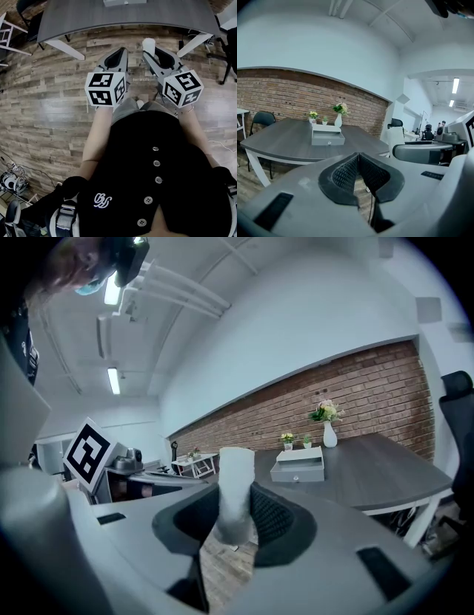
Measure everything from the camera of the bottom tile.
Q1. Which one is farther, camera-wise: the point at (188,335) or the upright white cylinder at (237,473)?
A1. The point at (188,335) lies farther out.

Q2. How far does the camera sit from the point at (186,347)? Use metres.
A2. Around 1.85 m.

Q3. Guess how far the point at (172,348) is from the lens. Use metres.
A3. Maybe 1.84 m.

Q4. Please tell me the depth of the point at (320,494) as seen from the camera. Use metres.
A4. About 0.30 m.

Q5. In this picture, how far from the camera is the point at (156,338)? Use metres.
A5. Roughly 1.48 m.

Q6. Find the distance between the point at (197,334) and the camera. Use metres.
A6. 1.61 m from the camera.

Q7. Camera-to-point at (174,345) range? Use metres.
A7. 1.77 m, roughly.

